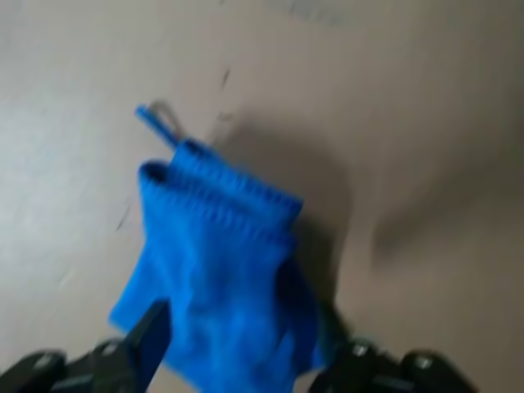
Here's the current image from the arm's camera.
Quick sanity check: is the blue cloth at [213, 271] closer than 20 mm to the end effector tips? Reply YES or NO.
NO

